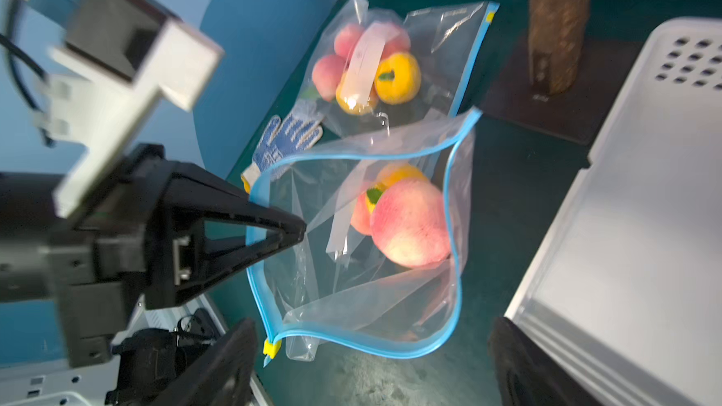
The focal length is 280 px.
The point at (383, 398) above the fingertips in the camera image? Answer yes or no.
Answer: no
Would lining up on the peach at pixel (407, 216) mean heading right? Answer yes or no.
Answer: yes
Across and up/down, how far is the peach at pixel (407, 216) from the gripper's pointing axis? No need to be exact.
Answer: right by 3 centimetres, down by 5 centimetres
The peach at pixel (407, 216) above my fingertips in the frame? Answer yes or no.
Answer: yes
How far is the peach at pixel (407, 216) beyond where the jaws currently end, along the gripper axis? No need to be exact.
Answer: 15 centimetres
